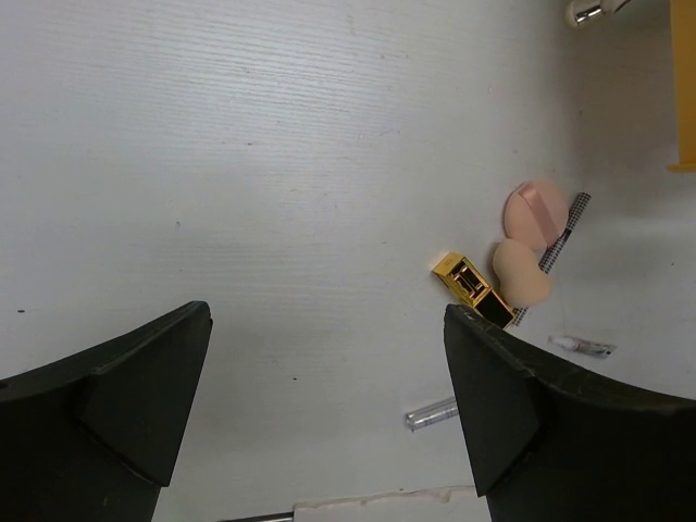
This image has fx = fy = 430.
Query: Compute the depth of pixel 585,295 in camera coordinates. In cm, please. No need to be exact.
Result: 39cm.
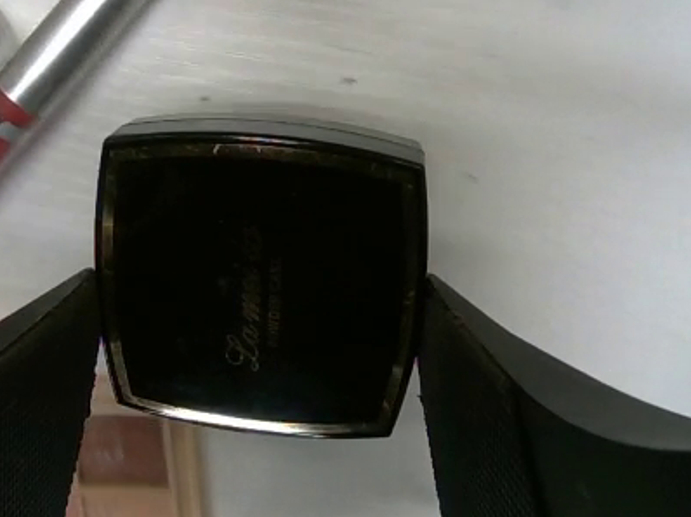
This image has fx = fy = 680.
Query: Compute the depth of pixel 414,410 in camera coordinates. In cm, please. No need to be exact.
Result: 19cm.
